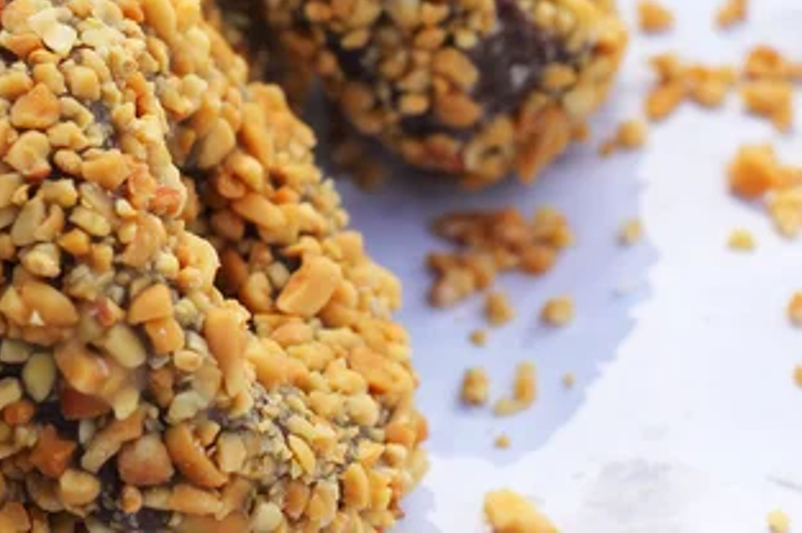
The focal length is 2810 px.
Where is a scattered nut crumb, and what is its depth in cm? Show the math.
Location: (493, 249)
Endpoints: (429, 270), (567, 224)
Span in pixels = sqrt((567 - 429)^2 + (270 - 224)^2) = 145 px
Actual span: about 2.0 cm
Distance = focal length * actual span / span in pixels = 2810 * 2.0 / 145 = 38.8 cm
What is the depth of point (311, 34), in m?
0.37
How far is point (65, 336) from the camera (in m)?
0.31
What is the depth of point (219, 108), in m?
0.33
